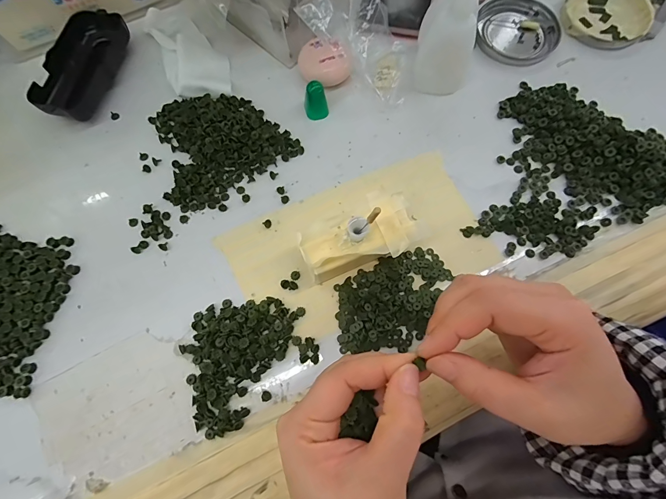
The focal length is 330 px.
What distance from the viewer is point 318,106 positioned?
295 mm

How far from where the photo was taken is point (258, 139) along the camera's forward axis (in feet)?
0.936

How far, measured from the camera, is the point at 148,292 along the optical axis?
26.0cm

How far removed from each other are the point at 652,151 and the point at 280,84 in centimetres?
32.0

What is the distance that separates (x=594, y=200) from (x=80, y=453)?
42.9 centimetres

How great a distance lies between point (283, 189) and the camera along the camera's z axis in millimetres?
281

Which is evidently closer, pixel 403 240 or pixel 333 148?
pixel 403 240

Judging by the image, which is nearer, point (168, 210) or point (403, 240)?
point (403, 240)

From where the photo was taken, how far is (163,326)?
0.251 m

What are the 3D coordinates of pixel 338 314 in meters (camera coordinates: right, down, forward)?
(0.004, 0.049, 0.250)

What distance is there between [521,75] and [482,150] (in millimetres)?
93

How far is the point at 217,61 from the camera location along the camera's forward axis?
31.9cm

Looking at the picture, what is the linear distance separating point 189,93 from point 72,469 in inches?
11.94

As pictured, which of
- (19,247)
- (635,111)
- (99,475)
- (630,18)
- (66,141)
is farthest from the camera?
(635,111)

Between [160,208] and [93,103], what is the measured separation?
0.418 ft

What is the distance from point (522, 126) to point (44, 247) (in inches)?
16.18

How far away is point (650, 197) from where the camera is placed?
26.8cm

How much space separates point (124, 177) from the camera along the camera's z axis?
0.285 meters

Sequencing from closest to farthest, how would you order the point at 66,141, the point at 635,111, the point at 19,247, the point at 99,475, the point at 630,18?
the point at 99,475, the point at 19,247, the point at 66,141, the point at 630,18, the point at 635,111

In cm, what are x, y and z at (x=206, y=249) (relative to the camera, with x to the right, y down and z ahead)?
(-10.2, 0.0, 26.8)

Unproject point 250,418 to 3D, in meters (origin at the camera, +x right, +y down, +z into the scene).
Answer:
(-0.057, 0.117, 0.231)

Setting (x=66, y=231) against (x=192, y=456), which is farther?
(x=66, y=231)

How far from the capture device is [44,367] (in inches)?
9.59
